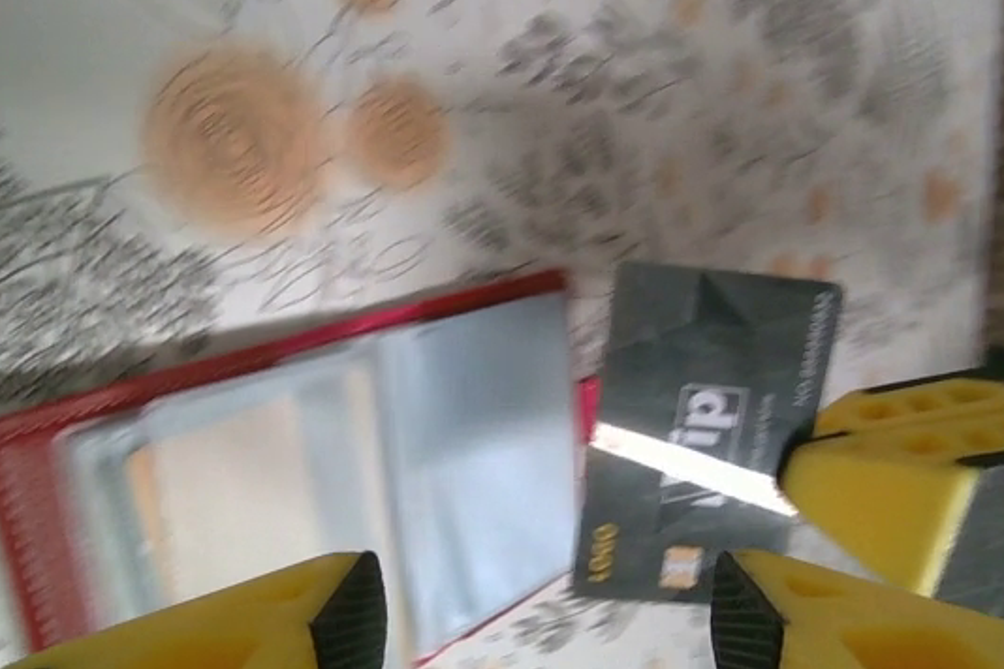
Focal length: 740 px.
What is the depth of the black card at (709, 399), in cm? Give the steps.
Actual span ~ 8.1 cm
Endpoints: (678, 600), (730, 274)
Span in pixels = sqrt((730 - 678)**2 + (600 - 274)**2) = 330 px
Depth = focal length * actual span / span in pixels = 740 * 8.1 / 330 = 18.2 cm
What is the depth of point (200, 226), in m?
0.16
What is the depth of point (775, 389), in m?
0.17
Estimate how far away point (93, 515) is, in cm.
13.8
